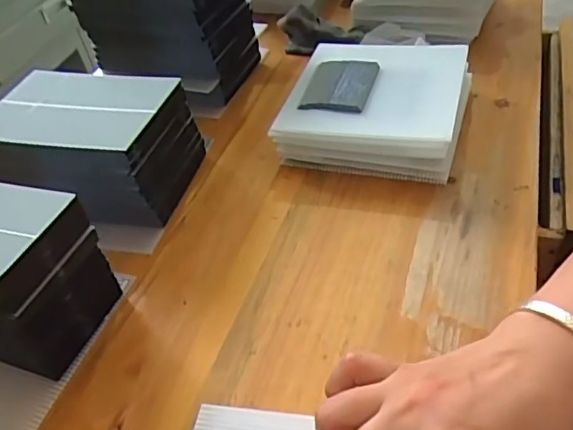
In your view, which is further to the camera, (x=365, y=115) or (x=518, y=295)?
(x=365, y=115)

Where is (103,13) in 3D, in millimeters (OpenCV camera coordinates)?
(-195, -215, 574)

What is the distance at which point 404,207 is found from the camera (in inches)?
18.30

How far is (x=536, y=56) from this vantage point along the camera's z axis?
58.2 cm

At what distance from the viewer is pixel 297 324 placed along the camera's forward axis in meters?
0.401

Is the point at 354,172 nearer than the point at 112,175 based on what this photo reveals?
No

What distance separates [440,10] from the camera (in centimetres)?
61.9

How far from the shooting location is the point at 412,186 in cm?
48.1

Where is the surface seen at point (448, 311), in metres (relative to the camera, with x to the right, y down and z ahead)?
(0.115, 0.068, 0.385)

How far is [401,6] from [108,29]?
13.22 inches

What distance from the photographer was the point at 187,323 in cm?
41.4

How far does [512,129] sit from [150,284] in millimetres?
361

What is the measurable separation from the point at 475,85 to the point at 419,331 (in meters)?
0.300

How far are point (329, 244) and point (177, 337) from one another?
0.139m

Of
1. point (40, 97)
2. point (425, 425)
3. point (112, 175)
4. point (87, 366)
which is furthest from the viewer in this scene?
point (40, 97)

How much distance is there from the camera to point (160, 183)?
1.558 ft

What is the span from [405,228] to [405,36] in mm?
306

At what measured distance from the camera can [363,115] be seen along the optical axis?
0.487m

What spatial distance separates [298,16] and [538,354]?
1.682 feet

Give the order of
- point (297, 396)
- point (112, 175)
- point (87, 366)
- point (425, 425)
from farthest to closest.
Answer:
point (112, 175), point (87, 366), point (297, 396), point (425, 425)

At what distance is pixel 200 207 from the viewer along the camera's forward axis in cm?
50.4

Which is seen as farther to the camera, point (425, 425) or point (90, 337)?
point (90, 337)

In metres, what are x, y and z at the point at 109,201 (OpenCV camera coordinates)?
(-0.155, -0.012, 0.484)
